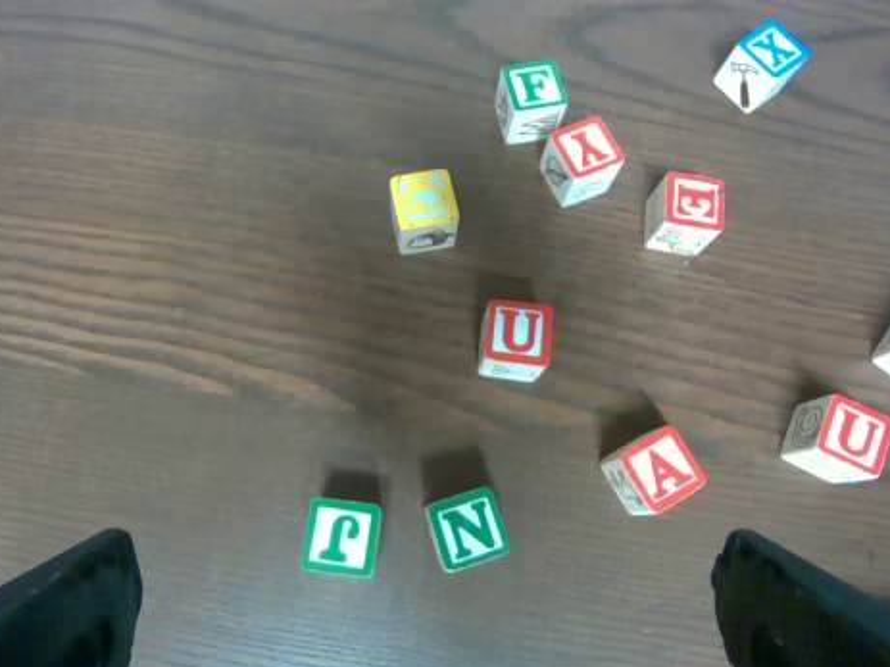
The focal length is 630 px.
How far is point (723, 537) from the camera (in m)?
0.297
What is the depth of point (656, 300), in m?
0.330
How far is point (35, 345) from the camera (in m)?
0.313
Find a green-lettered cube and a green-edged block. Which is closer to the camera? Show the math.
Green-lettered cube: pixel (529, 98), depth ≈ 32.9 cm
Green-edged block: pixel (466, 518), depth ≈ 26.5 cm
Comparison: 26.5 < 32.9
Closer: green-edged block
